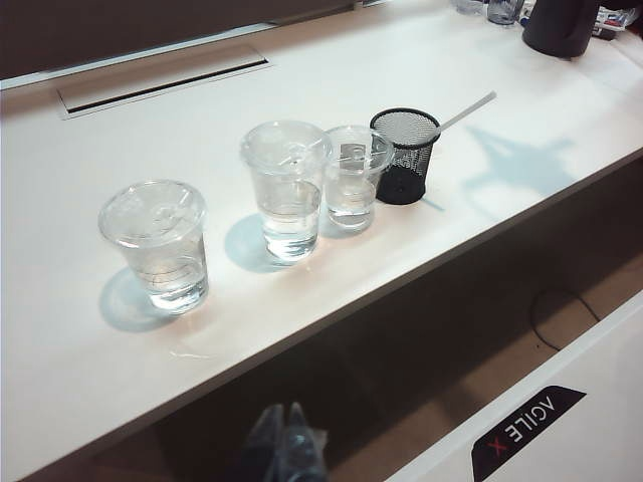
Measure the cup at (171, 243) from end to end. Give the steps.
Physical span ≈ 13.7 cm
Edges: (131, 186), (206, 291)
Apparent span = √((206 - 131)² + (291 - 186)²) = 129 px
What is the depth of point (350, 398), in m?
1.20
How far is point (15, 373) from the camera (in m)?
0.45
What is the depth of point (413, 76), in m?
0.90
